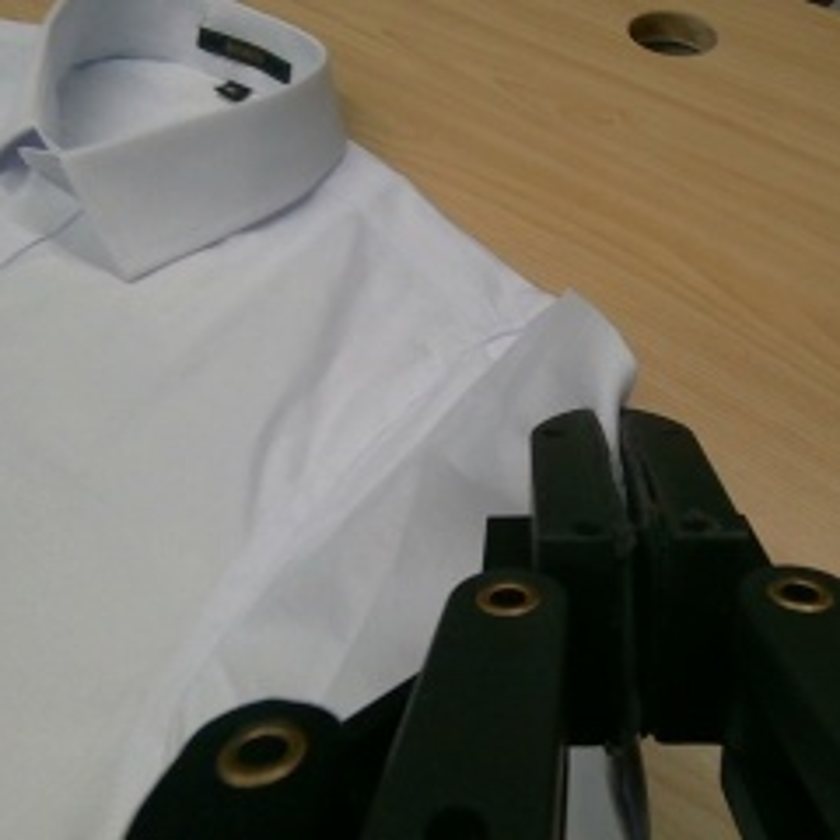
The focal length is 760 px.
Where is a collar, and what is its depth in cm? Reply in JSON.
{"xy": [183, 166], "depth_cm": 28.5}
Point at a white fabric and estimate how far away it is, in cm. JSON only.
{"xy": [152, 481], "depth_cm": 23.5}
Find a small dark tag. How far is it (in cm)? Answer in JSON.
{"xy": [211, 43], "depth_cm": 36.0}
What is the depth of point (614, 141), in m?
0.36
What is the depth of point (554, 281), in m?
0.30
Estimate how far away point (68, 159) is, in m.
0.28
